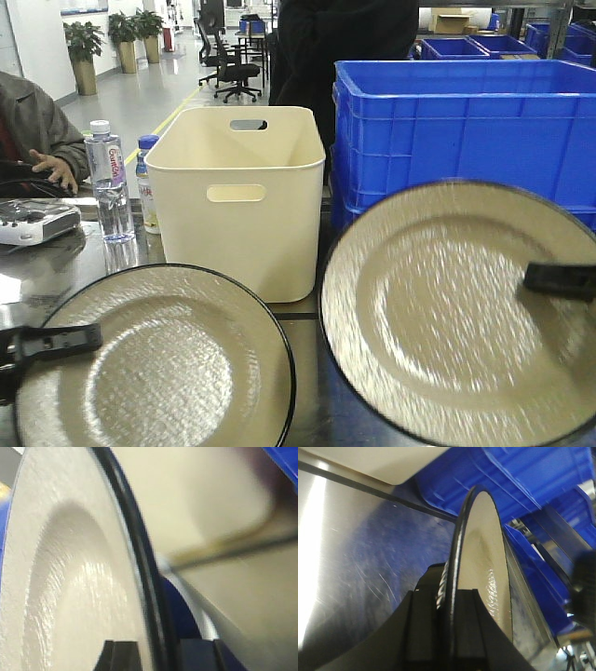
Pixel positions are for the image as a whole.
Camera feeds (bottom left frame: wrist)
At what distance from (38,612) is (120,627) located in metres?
0.086

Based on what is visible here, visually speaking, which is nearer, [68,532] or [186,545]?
[68,532]

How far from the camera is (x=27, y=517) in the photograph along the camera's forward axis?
0.698ft

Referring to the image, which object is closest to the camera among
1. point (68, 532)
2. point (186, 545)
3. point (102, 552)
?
point (102, 552)

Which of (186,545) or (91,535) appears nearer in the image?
(91,535)

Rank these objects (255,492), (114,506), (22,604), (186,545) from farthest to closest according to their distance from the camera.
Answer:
(186,545) > (255,492) > (22,604) > (114,506)

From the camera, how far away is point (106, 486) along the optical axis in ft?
0.369

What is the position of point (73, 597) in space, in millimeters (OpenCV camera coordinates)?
(-38, 19, 201)

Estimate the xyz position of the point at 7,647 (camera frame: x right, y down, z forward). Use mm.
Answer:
(-84, 53, 241)

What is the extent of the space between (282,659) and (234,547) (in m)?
0.179

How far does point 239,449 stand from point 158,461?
89 mm

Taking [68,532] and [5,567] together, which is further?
[5,567]

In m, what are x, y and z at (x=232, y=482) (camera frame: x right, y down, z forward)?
(0.094, -0.086, 0.449)

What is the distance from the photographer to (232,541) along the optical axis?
522 millimetres

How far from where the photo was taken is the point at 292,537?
1.474ft

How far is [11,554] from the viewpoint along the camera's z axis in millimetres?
235

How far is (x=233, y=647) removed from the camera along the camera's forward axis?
42.0 cm

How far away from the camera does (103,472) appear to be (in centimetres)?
10.8

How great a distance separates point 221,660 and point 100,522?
78mm

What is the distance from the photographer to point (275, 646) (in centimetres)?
38.3

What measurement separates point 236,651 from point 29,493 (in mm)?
289

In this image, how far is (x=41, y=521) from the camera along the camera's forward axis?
0.204m

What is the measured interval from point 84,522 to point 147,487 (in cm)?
33.0
